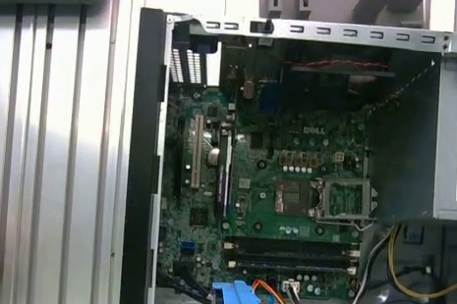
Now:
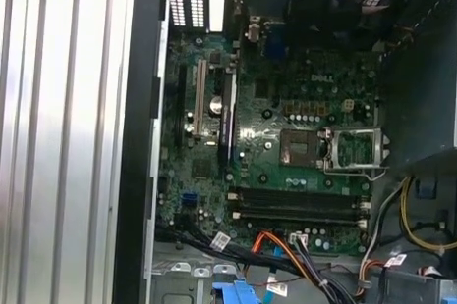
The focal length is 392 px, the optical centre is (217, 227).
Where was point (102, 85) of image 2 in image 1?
[104, 135]
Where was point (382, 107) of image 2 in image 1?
[372, 157]
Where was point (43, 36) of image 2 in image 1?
[48, 88]
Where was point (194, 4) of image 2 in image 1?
[191, 65]
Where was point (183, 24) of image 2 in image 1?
[181, 80]
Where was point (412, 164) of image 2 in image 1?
[397, 221]
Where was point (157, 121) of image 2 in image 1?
[157, 196]
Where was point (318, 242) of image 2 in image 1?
[310, 288]
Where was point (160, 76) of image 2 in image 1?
[159, 154]
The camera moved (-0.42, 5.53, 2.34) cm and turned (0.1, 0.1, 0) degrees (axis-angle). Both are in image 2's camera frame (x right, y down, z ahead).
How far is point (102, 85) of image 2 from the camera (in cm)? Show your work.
Match in image 1: (104, 135)
Lens distortion: small
Without the rotation = (104, 135) rotated by (-0.1, -0.1, 0) degrees = (103, 136)
Parallax in y = 136 - 85 = 51 px
Pixels from centre = 136 - 227 = -91 px
Depth = (focal length * move down - pixels from centre * move ahead) / parallax = (392 * 5.53 - (-91) * 2.34) / 51 = (2167.76 - (-212.94)) / 51 = 2380.7 / 51 = 46.7 cm
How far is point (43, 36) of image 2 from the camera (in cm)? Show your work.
Match in image 1: (48, 88)
Lens distortion: small
Without the rotation = (48, 88) rotated by (-0.1, -0.1, 0) degrees = (47, 89)
Parallax in y = 89 - 36 = 53 px
Pixels from centre = 89 - 227 = -138 px
Depth = (focal length * move down - pixels from centre * move ahead) / parallax = (392 * 5.53 - (-138) * 2.34) / 53 = (2167.76 - (-322.92)) / 53 = 2490.68 / 53 = 47.0 cm
